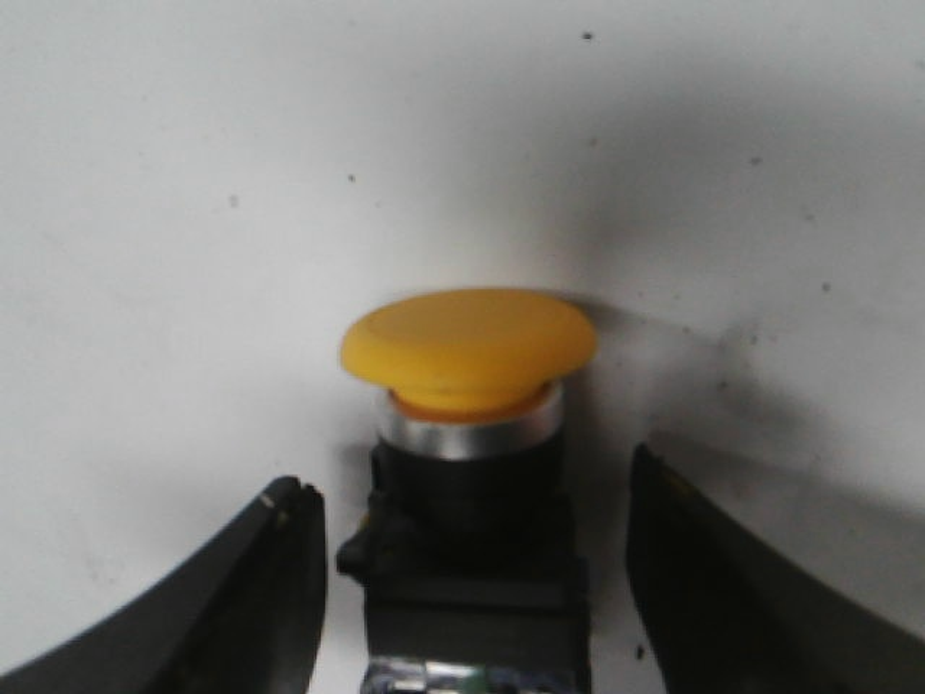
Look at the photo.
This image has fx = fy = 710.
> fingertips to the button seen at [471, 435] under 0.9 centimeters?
No
